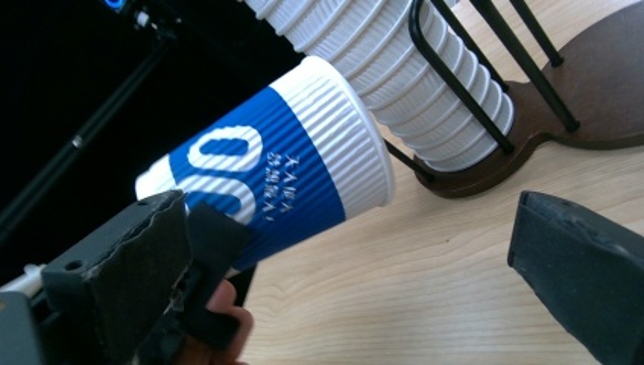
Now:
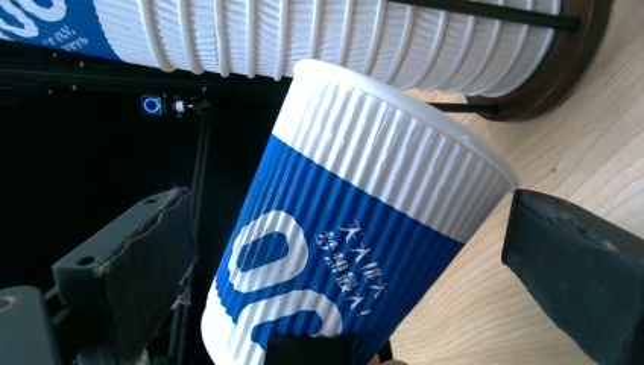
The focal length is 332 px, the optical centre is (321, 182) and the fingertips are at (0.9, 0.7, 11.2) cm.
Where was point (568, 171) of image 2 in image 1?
[457, 245]
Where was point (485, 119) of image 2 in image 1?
[419, 182]
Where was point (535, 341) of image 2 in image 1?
[368, 363]
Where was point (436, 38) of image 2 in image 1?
[428, 101]
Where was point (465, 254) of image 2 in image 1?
[348, 279]
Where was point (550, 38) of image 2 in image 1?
[492, 149]
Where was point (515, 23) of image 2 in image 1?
[480, 124]
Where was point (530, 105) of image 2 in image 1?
[455, 188]
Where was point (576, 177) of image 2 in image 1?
[459, 252]
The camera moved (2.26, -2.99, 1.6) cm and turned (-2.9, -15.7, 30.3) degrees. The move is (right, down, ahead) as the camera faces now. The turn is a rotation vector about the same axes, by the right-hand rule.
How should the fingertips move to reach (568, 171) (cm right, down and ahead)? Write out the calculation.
Same point in image 1: (457, 245)
Lens distortion: small
Corrected for the turn = (457, 245) rotated by (2.9, 15.7, -30.3) degrees = (587, 121)
Disparity in y = 121 - 171 = -50 px
Pixels from centre = 121 - 182 = -61 px
Depth = (focal length · move down - pixels from centre · move ahead) / disparity = (332 · (-2.99) - (-61) · 1.6) / (-50) = (-992.68 - (-97.6)) / (-50) = -895.08 / (-50) = 17.9 cm
Right of the camera ≈ 13.5 cm
Down from the camera ≈ -0.6 cm
From the fingertips = (right, down, depth) - fingertips = (13.5, -0.6, 17.9) - (0.9, 0.7, 11.2) = (12.6, -1.3, 6.7) cm
Between the fingers? no
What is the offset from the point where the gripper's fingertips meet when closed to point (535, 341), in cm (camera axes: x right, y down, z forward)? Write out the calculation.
Same point in image 1: (368, 363)
Lens distortion: small
Corrected for the turn = (368, 363) rotated by (2.9, 15.7, -30.3) degrees = (553, 285)
Disparity in y = 285 - 341 = -56 px
Pixels from centre = 285 - 182 = 103 px
Depth = (focal length · move down - pixels from centre · move ahead) / disparity = (332 · (-2.99) - 103 · 1.6) / (-56) = (-992.68 - 164.8) / (-56) = -1157.48 / (-56) = 20.7 cm
Right of the camera ≈ 13.5 cm
Down from the camera ≈ 10.1 cm
From the fingertips = (right, down, depth) - fingertips = (13.5, 10.1, 20.7) - (0.9, 0.7, 11.2) = (12.6, 9.4, 9.5) cm
Between the fingers? no
